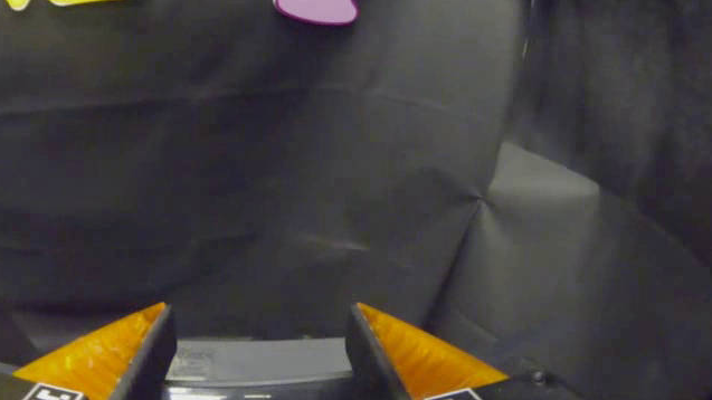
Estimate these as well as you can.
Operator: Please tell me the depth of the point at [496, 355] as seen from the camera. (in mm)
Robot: 630 millimeters
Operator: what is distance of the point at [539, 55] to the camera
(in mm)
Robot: 516 millimeters
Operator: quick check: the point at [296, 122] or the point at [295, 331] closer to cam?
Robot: the point at [296, 122]
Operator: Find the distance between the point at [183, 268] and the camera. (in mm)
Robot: 699 millimeters
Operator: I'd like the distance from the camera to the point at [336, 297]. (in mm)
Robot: 827 millimeters
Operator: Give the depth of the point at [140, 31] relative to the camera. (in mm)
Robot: 378 millimeters
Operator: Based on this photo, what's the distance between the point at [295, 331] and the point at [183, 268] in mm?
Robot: 377 millimeters
